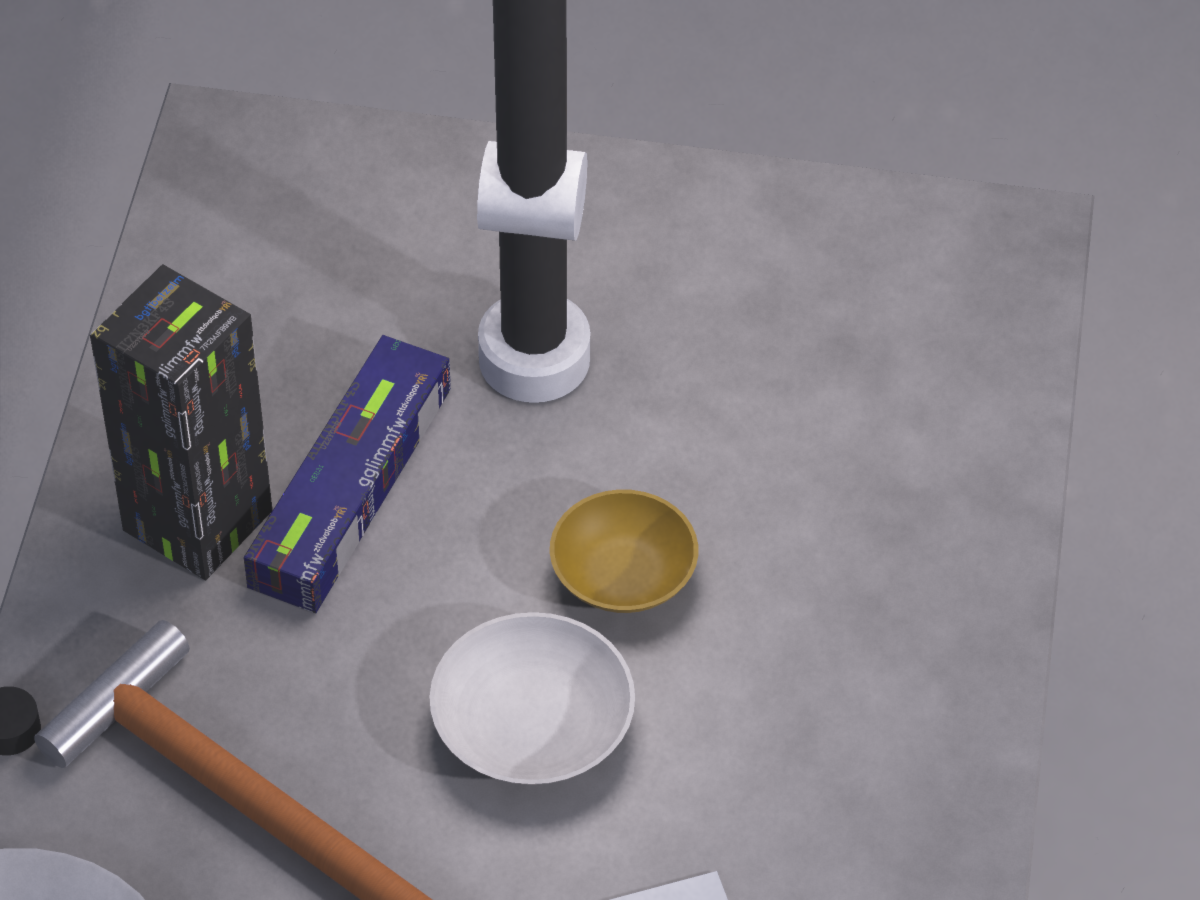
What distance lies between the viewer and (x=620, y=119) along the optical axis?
3.47m

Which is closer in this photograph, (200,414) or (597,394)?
(200,414)

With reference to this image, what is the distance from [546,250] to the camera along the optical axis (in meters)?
2.21

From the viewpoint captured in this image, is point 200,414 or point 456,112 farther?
point 456,112

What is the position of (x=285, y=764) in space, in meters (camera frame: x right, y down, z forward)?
(-0.193, 0.193, 2.131)

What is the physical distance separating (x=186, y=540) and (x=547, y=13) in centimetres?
41.9

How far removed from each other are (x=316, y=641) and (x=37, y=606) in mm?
180

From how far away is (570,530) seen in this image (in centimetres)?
221.9

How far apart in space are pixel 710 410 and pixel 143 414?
1.314 ft

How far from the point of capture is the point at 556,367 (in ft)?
7.49

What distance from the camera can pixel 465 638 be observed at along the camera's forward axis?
2.16 metres

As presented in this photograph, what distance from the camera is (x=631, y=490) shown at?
222.8 cm

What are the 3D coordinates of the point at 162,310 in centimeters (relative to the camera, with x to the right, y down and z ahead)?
(-26.4, -8.4, 209.2)

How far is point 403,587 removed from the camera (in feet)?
7.26

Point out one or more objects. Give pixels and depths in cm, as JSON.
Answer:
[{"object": "bowl", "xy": [624, 550], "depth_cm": 222.7}]

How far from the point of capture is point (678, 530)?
2219 millimetres

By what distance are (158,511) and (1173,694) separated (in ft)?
3.88

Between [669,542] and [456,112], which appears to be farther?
[456,112]
